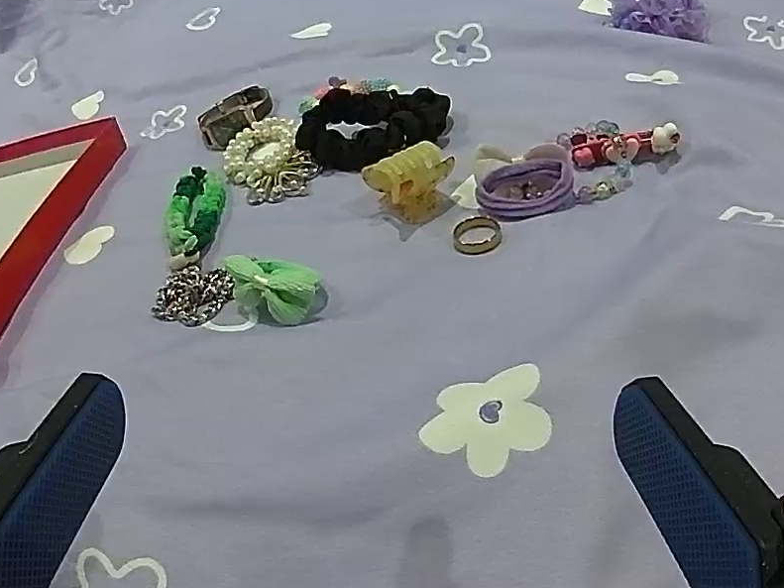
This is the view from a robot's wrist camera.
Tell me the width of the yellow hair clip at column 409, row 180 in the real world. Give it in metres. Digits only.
0.042
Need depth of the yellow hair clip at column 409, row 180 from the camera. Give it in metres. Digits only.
0.304
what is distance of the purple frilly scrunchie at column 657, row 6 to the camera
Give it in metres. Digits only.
0.381
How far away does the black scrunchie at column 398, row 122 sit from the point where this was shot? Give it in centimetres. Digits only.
34.6
